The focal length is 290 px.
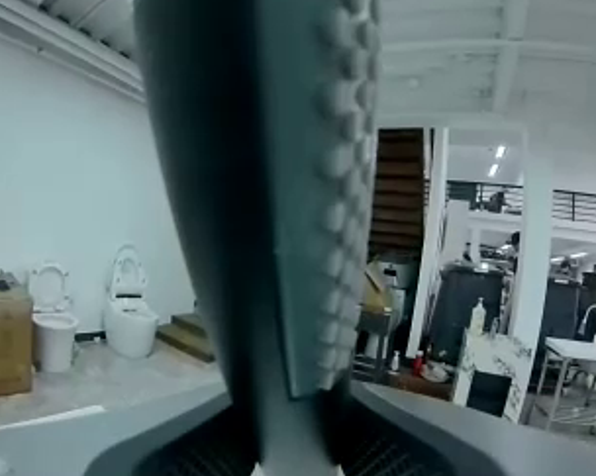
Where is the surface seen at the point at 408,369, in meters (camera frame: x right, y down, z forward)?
(1.019, 1.211, 2.486)

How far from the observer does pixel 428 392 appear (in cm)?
224.5

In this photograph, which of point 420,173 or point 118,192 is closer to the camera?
point 118,192

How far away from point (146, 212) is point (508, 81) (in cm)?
362.2

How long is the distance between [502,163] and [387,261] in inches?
213.86

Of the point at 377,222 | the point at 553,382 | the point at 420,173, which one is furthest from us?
the point at 377,222

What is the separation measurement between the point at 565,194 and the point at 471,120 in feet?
22.647

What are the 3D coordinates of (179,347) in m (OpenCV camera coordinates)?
(-1.286, 1.185, 2.965)

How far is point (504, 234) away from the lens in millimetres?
7318

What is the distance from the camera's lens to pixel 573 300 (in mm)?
2071

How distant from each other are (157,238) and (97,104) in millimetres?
1560

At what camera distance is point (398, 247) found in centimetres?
448.8

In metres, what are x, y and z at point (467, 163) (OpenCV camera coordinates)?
(4.365, -1.937, 6.886)

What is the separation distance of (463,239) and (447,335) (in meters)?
1.446

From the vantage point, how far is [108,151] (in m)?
2.585

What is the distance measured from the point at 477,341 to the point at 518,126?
1.952m

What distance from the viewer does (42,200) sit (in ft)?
6.823

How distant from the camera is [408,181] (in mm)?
3639

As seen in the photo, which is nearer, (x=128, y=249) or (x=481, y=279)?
(x=481, y=279)

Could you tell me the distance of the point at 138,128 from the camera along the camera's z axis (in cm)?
282.7

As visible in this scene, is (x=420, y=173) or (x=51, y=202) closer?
(x=51, y=202)

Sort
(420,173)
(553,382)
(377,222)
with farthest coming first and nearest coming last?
(377,222) > (420,173) > (553,382)

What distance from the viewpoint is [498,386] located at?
5.459 ft
